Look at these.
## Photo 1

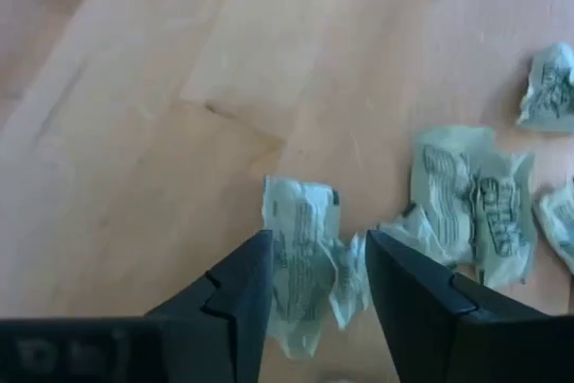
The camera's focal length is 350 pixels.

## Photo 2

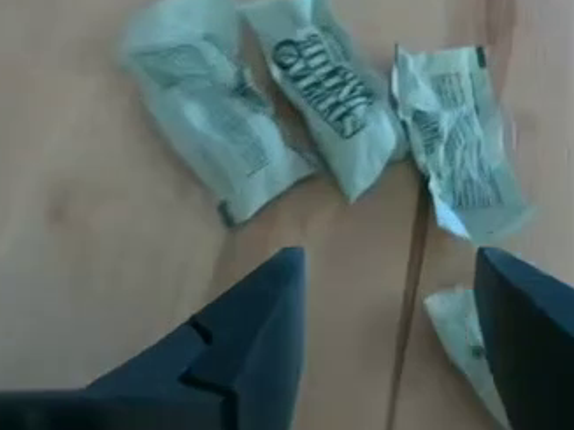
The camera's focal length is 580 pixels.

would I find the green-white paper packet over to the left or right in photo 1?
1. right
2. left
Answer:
1
